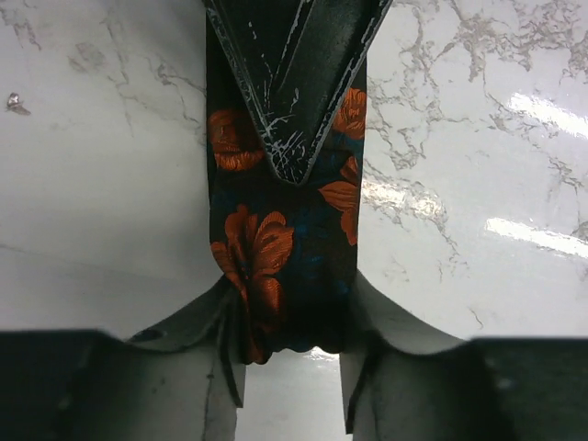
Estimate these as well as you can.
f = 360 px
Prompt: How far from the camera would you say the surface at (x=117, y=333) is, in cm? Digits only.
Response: 14.7

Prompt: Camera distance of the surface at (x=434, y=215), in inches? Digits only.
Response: 6.9

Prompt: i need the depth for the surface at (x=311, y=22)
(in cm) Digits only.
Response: 11.2

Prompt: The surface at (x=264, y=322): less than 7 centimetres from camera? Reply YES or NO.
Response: NO

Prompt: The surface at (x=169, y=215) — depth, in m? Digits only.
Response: 0.151

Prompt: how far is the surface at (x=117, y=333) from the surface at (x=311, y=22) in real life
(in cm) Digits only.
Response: 13.8

